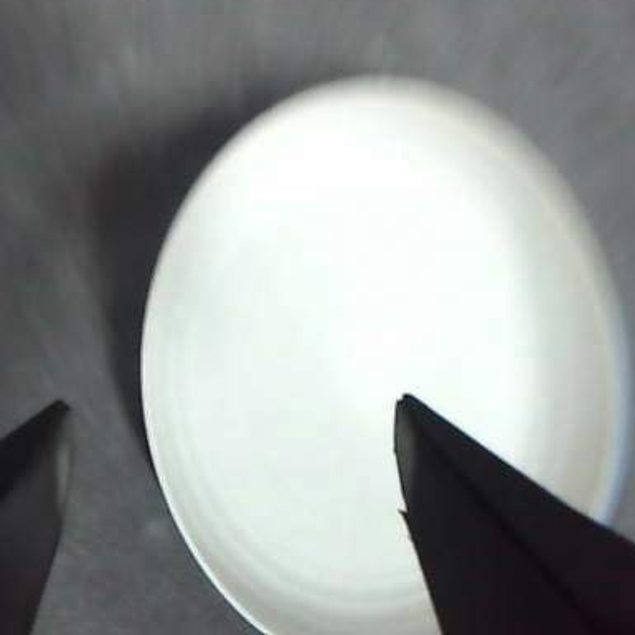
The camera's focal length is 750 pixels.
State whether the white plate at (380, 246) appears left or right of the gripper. right
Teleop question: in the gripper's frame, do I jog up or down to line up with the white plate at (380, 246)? down
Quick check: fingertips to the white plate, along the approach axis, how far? 17.0 centimeters
